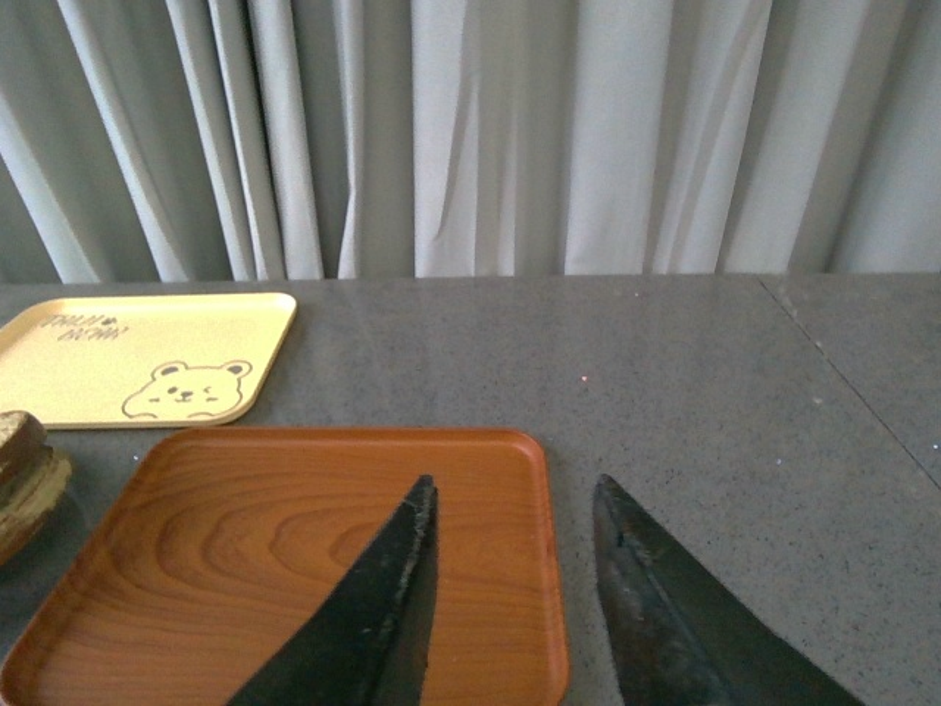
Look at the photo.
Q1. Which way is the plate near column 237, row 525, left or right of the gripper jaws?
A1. left

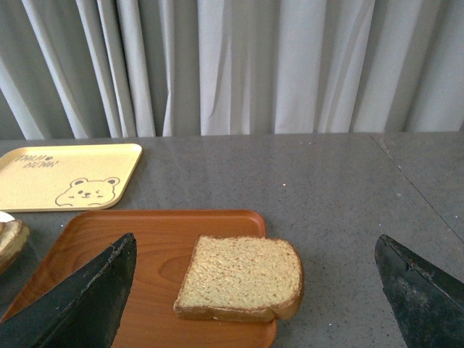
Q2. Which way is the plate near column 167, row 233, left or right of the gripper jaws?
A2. left

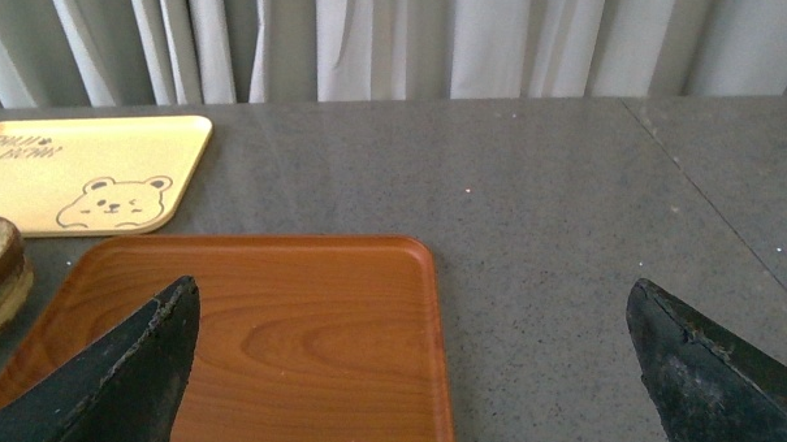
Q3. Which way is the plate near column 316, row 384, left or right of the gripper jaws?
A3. left

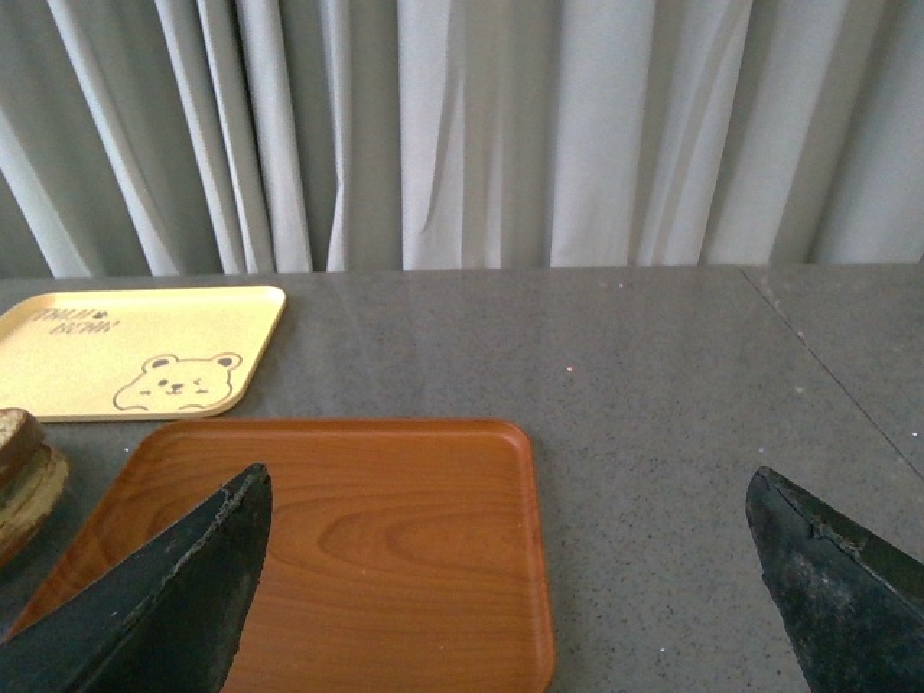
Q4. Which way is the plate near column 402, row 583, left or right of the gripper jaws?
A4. left

